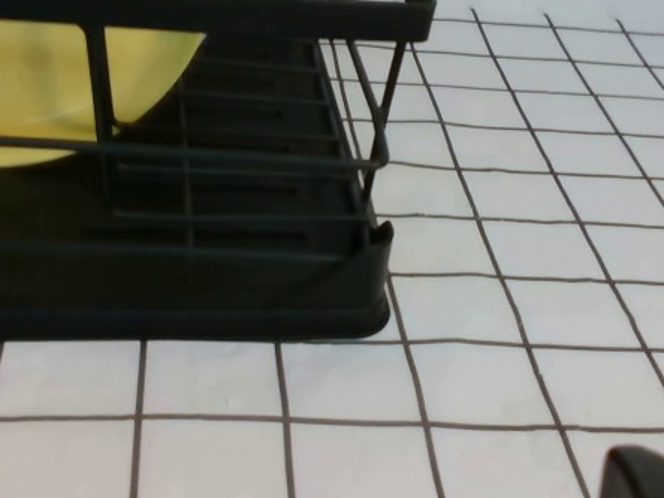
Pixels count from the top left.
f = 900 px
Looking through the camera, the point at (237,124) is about 399 millimeters away.
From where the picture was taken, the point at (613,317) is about 368 millimeters away.
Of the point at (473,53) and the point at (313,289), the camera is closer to the point at (313,289).
